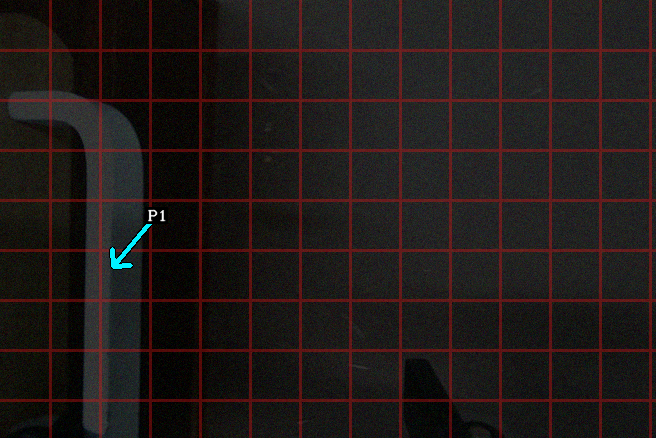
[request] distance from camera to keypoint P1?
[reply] 0.110 m
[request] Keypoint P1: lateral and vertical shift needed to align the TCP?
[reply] 0.036 m to the left; 0.051 m up
